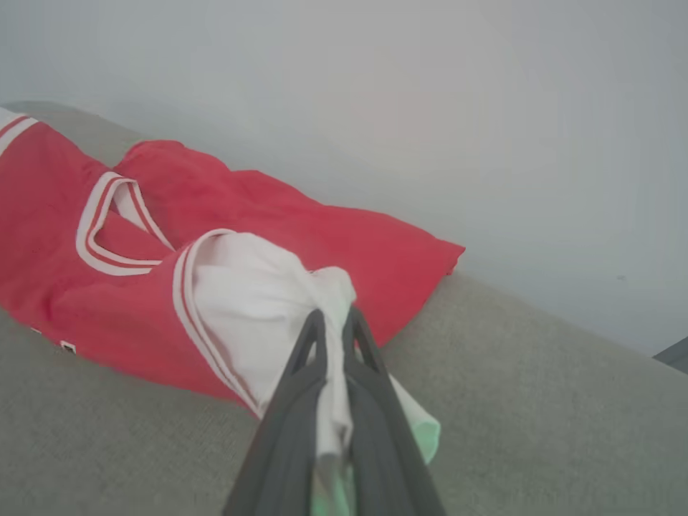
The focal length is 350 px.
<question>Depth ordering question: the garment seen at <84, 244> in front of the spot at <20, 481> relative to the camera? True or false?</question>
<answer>False.</answer>
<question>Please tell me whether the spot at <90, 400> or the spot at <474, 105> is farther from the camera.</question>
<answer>Between the spot at <474, 105> and the spot at <90, 400>, the one that lies farther from the camera is the spot at <474, 105>.</answer>
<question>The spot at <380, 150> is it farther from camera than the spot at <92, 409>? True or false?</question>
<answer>True.</answer>
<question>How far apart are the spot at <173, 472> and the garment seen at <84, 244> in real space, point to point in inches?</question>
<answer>Between the spot at <173, 472> and the garment seen at <84, 244>, the distance is 6.9 in.</answer>
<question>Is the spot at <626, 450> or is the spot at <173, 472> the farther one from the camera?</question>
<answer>Between the spot at <626, 450> and the spot at <173, 472>, the object deeper in the scene is the spot at <626, 450>.</answer>
